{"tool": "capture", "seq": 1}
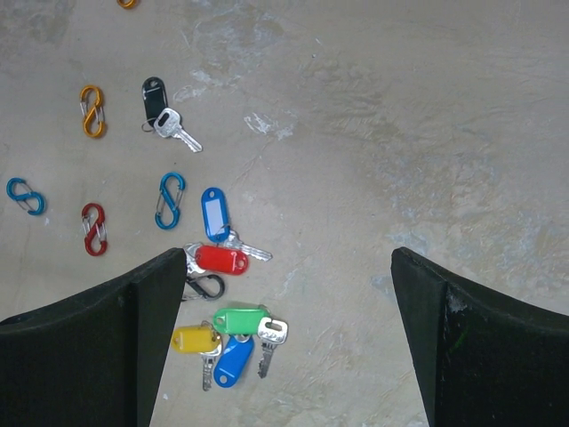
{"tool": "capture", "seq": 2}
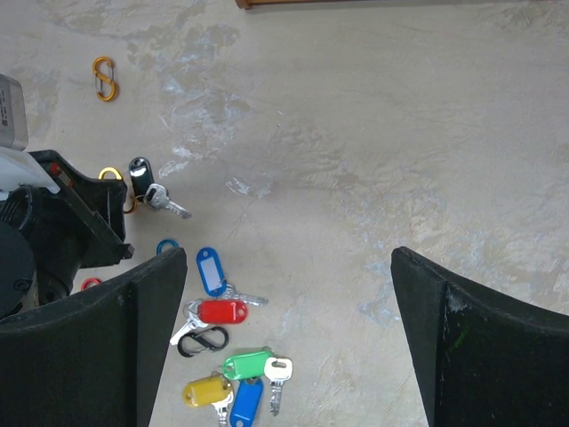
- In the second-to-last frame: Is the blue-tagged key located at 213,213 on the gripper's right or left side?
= left
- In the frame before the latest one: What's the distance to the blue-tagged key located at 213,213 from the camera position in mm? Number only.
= 304
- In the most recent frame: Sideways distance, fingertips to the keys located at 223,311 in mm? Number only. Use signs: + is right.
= -62
